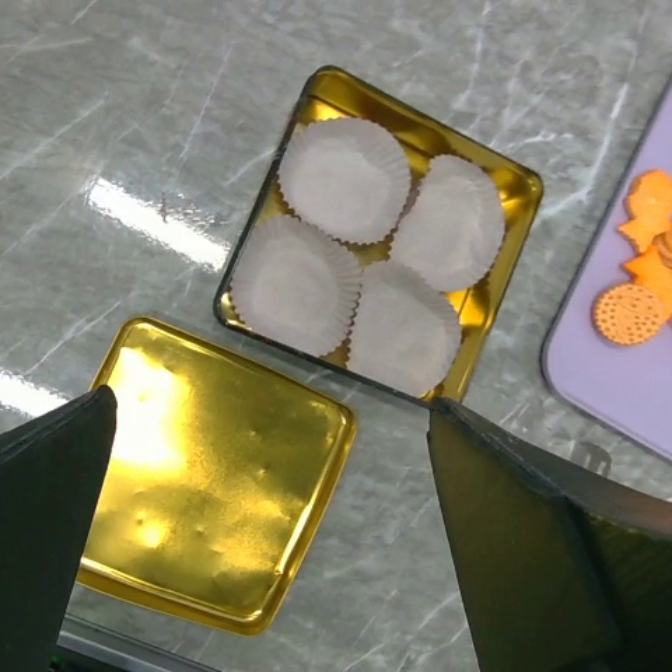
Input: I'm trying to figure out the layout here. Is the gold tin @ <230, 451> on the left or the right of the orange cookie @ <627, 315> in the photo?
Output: Left
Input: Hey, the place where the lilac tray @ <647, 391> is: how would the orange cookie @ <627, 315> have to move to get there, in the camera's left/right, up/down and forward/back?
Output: Right by 3.4 centimetres, down by 6.0 centimetres, forward by 2.8 centimetres
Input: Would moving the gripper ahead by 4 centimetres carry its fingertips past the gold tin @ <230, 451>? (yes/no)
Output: No
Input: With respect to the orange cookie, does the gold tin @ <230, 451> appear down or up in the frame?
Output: Down
